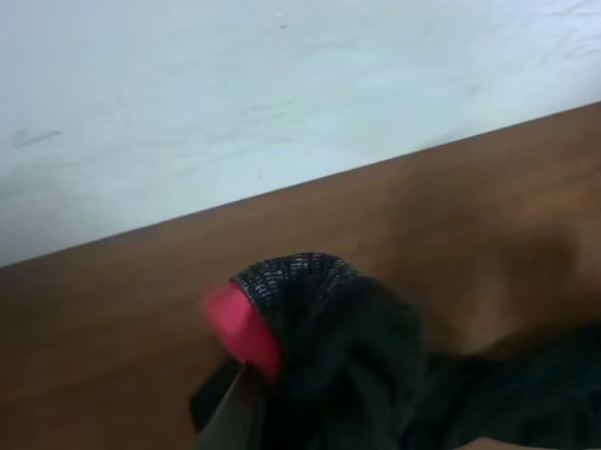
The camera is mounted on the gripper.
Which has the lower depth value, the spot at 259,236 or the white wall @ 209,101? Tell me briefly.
The white wall @ 209,101.
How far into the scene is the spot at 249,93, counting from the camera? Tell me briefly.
Somewhere near 369 mm.
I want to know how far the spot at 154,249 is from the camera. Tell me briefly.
Its depth is about 466 mm.
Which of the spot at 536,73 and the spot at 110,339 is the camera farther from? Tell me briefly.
The spot at 536,73 is further away.
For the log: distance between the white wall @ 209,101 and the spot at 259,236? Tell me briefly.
Roughly 175 mm in a straight line.
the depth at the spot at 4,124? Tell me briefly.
I'd estimate 309 mm.
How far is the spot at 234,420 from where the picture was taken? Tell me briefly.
Somewhere near 62 mm.
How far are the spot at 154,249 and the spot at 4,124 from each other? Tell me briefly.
Close to 199 mm.
